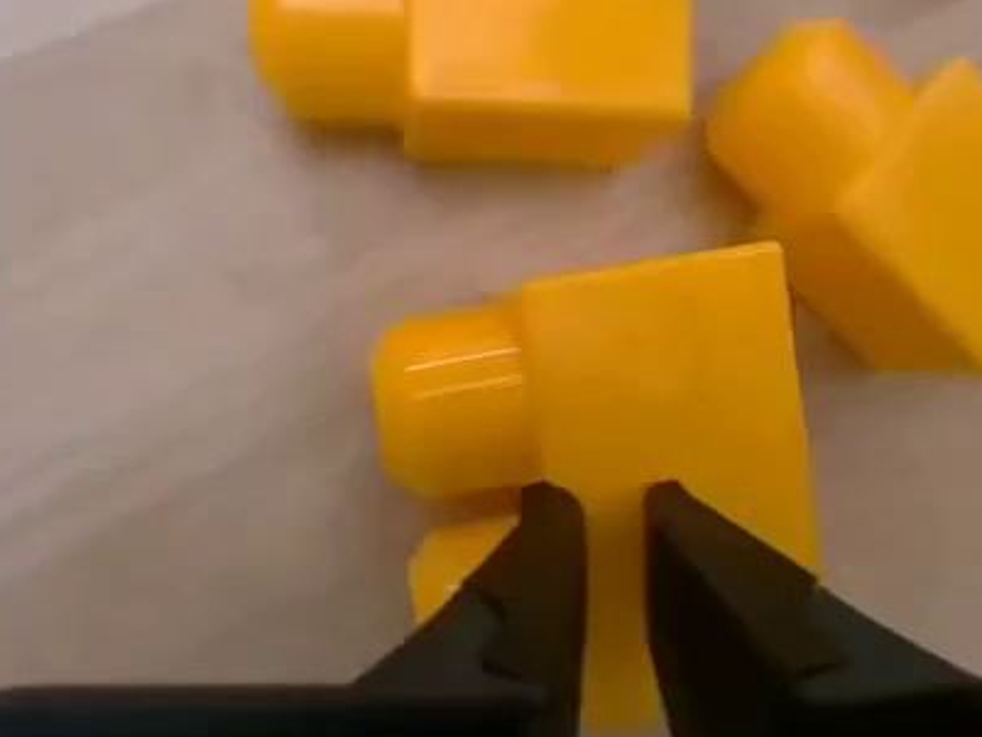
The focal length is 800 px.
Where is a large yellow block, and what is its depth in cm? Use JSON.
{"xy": [628, 390], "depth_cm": 9.8}
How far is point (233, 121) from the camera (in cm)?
11.7
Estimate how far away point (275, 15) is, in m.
0.094
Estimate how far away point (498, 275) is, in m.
0.125
